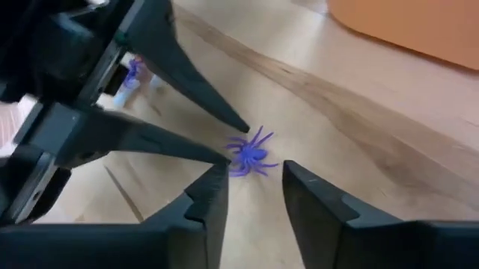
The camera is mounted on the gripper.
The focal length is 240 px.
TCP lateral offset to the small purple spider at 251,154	2 mm to the left.
